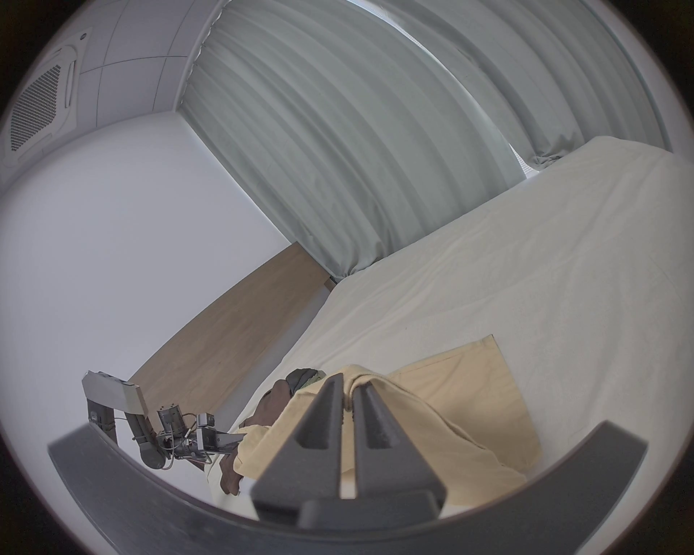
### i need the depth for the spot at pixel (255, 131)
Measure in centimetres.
104.0 centimetres

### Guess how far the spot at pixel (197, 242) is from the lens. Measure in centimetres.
97.0 centimetres

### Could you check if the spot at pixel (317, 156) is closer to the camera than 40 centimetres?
No

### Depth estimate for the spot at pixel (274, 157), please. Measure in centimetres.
112.7 centimetres

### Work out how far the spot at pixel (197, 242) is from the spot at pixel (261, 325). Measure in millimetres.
664 millimetres

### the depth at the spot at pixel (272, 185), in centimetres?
123.7 centimetres

